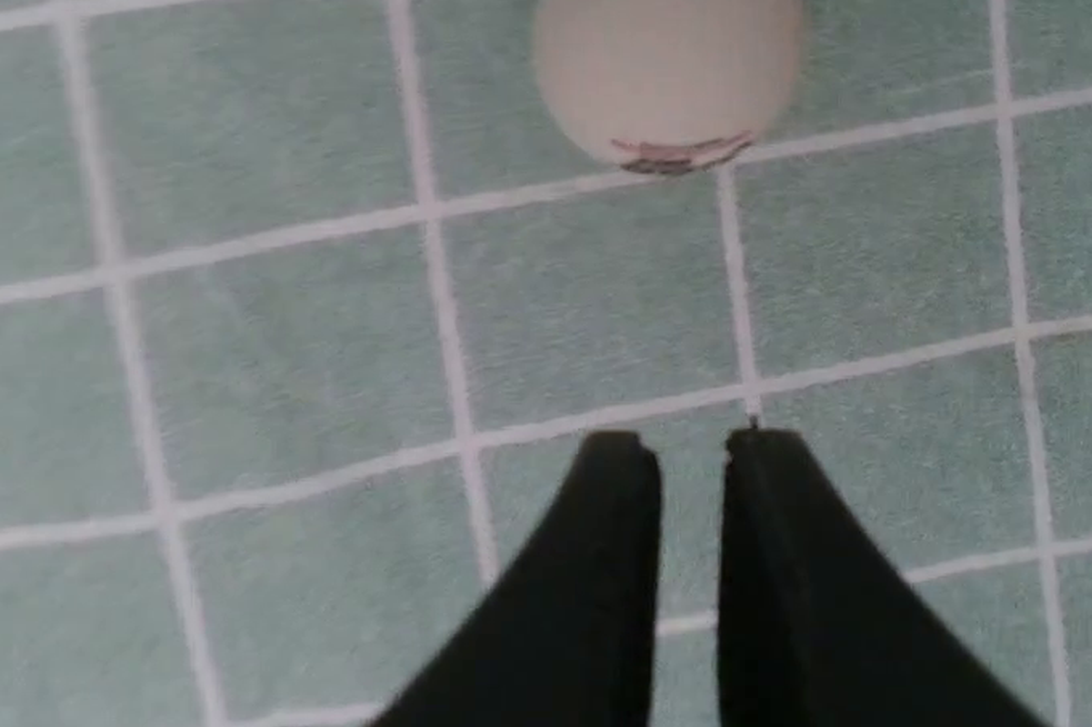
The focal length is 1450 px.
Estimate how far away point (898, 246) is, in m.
0.25
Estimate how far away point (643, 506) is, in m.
0.10
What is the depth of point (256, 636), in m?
0.25
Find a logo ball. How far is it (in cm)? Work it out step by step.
Location: (667, 34)
Endpoints: (534, 29), (802, 41)
Size in pixels = sqrt((802 - 534)**2 + (41 - 29)**2) = 268 px
Physical size ~ 4.0 cm
Distance from the camera = focal length * physical size / size in pixels = 1450 * 4.0 / 268 = 21.6 cm
